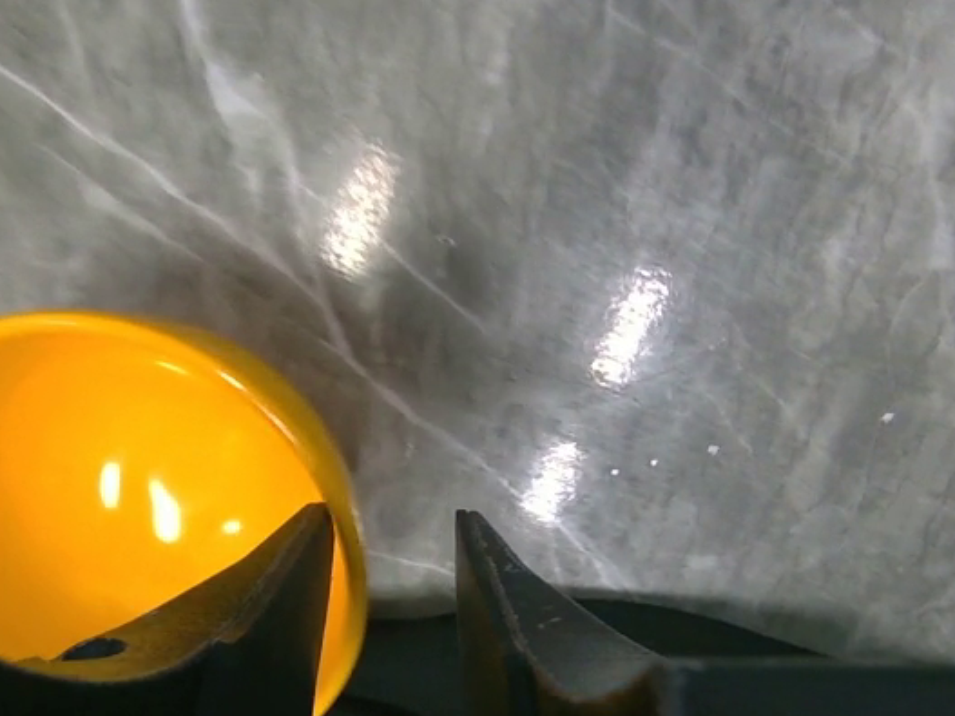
The lateral offset of the bowl at (64, 466) from the gripper fingertips is 87 mm to the left.
The axial distance from the jaws to the bowl at (64, 466) is 29 mm.
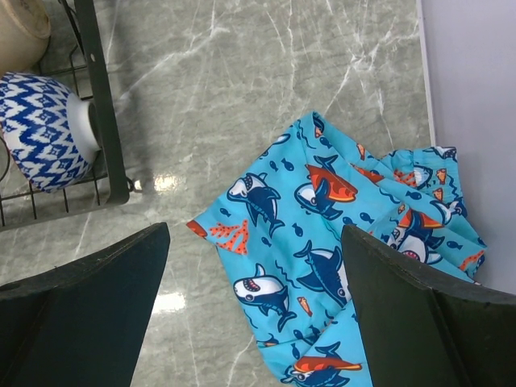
The lateral offset of the whale-print cloth at (275, 226) from the gripper fingertips is 17 mm to the right.
The axial distance from the jaws to the blue lattice bowl at (49, 137) is 126 mm.
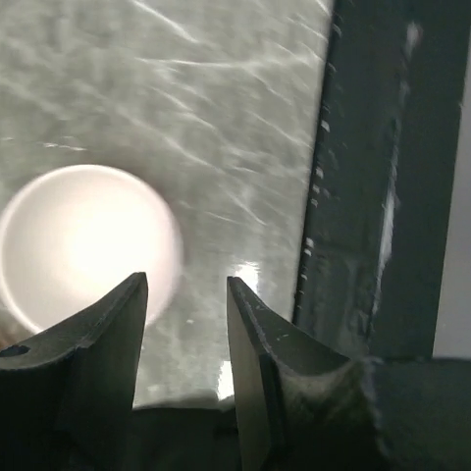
The lateral offset of the white bowl at (86, 226) from the gripper fingertips is 78 mm to the left.
The axial distance from the jaws to the white bowl at (86, 226) is 100 mm.
